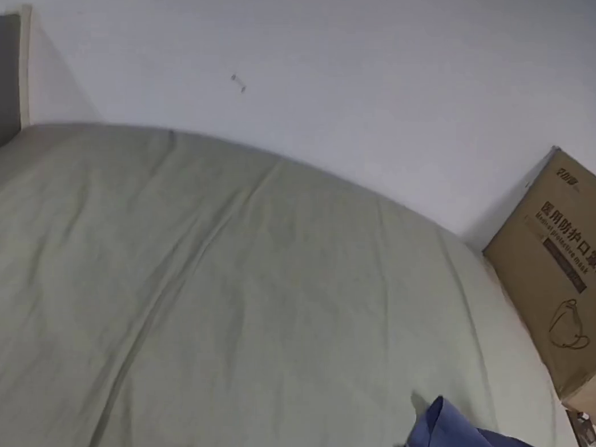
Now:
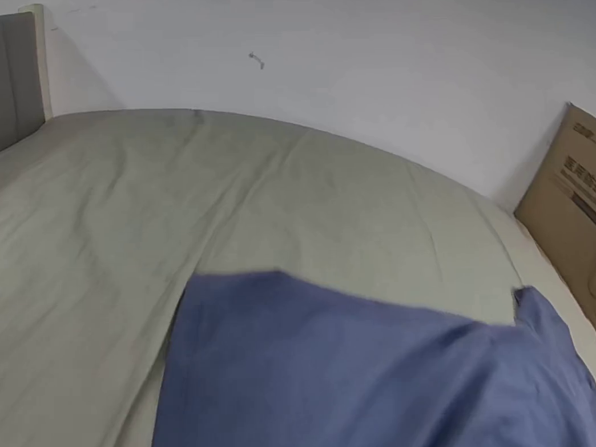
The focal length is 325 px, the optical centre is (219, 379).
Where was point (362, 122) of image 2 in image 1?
[338, 154]
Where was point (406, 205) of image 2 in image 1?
[365, 255]
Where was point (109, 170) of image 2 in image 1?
[71, 205]
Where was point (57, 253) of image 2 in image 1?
[12, 308]
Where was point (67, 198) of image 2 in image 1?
[26, 239]
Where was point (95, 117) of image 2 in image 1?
[70, 131]
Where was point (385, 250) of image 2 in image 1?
[331, 313]
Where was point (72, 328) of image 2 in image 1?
[22, 397]
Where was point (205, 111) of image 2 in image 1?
[180, 132]
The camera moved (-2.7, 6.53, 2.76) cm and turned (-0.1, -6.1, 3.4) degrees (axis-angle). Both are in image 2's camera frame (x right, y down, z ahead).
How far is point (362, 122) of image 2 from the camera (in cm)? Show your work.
Same point in image 1: (338, 154)
Lens distortion: too large to triangulate
Depth by eye: about 63.6 cm
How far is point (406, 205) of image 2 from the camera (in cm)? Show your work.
Same point in image 1: (365, 255)
Lens distortion: too large to triangulate
Depth by eye: about 45.1 cm
